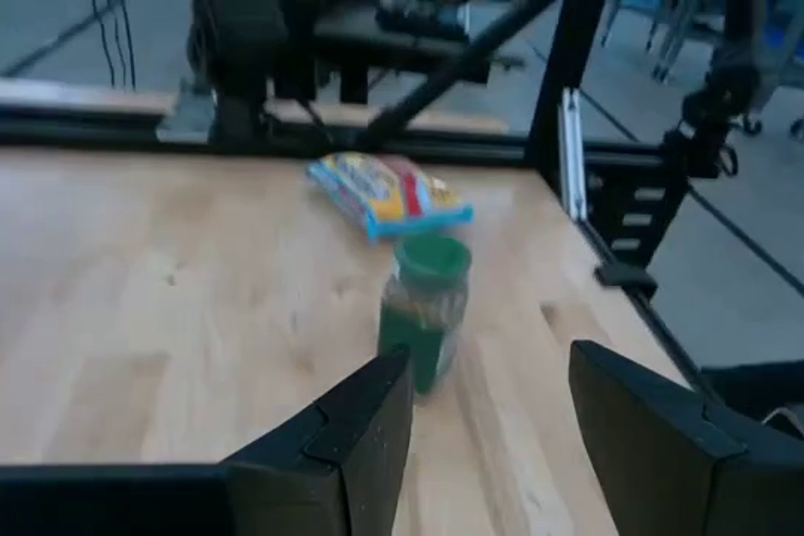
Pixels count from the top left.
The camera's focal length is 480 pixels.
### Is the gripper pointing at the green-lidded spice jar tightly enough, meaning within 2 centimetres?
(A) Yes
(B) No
B

